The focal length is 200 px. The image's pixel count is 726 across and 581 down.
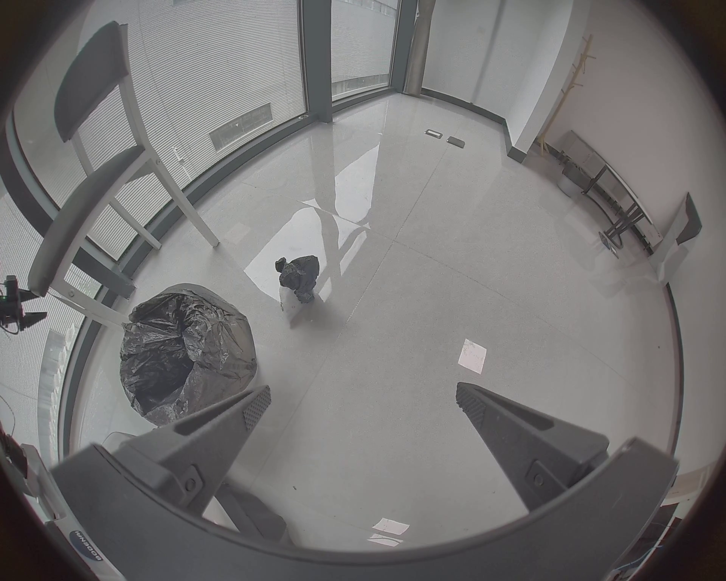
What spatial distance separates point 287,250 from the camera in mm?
610

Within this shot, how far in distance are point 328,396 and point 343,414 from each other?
0.181 feet

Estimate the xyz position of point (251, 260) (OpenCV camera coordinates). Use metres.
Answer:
(-0.366, -0.097, 0.586)

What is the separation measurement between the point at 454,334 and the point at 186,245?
1013 mm

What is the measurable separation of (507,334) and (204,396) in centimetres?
75.2

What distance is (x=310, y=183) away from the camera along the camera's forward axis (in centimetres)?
76.6

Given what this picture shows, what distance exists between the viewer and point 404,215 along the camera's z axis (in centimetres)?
70.4

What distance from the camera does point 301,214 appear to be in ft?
2.234

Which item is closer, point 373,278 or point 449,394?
point 449,394

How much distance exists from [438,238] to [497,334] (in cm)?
37.9

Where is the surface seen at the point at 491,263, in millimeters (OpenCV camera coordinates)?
(471, -97, 631)

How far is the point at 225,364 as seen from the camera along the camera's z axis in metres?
0.246

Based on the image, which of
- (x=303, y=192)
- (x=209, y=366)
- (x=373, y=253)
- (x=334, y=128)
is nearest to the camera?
(x=209, y=366)

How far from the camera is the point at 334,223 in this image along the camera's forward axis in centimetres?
66.6

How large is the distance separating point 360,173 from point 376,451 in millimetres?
1014

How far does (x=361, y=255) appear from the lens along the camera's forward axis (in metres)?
0.614

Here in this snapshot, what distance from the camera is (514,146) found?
1.040 meters

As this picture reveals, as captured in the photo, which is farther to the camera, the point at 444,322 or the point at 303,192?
the point at 303,192

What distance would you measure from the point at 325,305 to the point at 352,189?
20.17 inches

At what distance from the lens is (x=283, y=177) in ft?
2.566

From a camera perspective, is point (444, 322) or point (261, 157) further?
point (261, 157)

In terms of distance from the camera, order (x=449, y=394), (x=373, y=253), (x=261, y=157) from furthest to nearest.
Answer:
(x=261, y=157) → (x=373, y=253) → (x=449, y=394)

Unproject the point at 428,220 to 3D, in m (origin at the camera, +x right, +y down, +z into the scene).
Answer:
(0.251, -0.267, 0.701)
